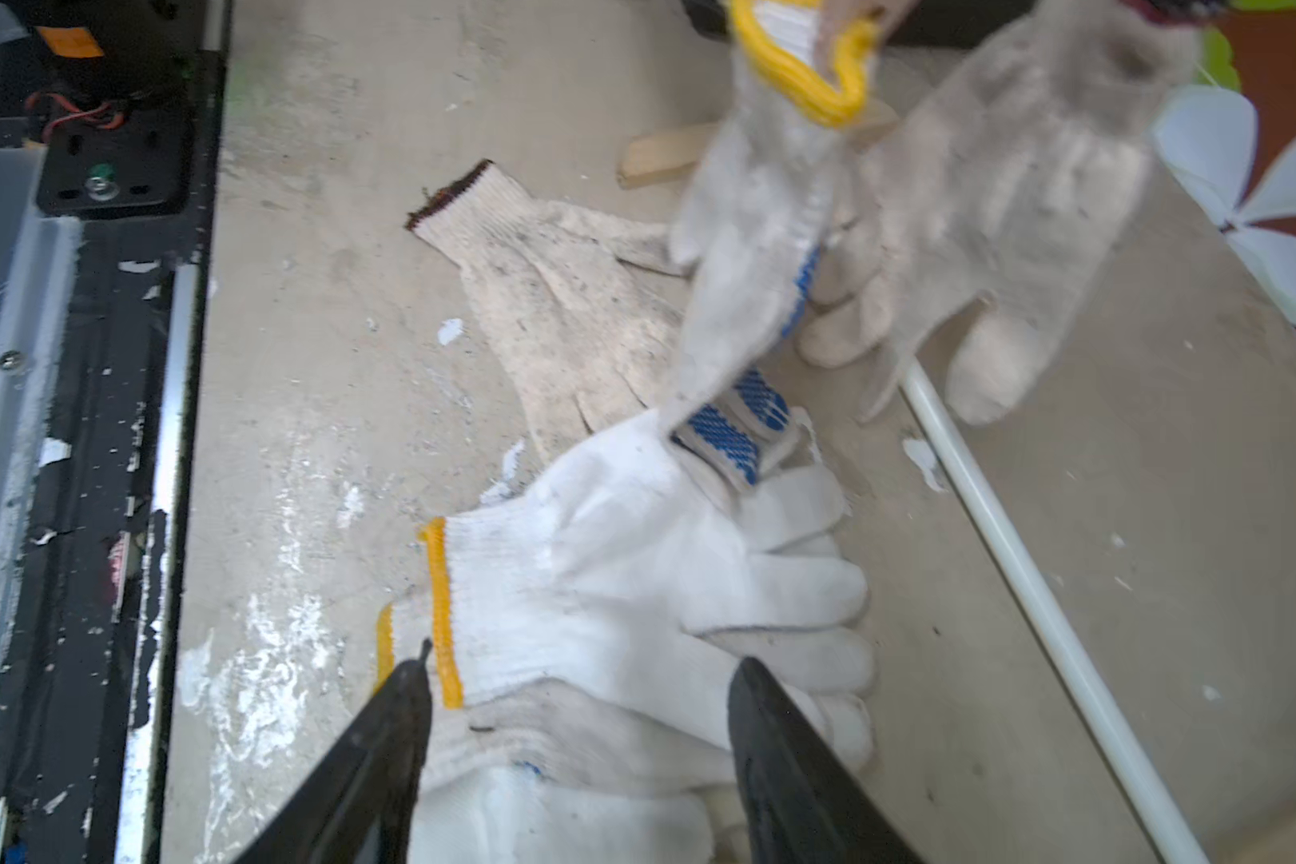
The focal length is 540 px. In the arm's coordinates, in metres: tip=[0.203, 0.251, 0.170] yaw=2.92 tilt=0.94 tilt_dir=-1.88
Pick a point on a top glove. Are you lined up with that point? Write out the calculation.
Top glove: at (599, 570)
Spot straight below the gripper: (535, 683)
Error right in the picture ~ 0.028 m
Error up in the picture ~ 0.041 m
Picture right, in the arm's axes = (cos(yaw), sin(yaw)) = (cos(2.92), sin(2.92)) = (-0.976, 0.220)
Picture up, in the arm's axes = (-sin(yaw), cos(yaw)) = (-0.220, -0.976)
Move = error right * picture right + error up * picture up = 0.028 * (-0.976, 0.220) + 0.041 * (-0.220, -0.976) = (-0.036, -0.034) m
Goal = tip + move = (0.203, 0.251) + (-0.036, -0.034) = (0.167, 0.217) m
Distance to move = sqrt((-0.036)**2 + (-0.034)**2) = 0.050 m
Lined up (within 0.02 m)? 0.050 >= 0.02, so no
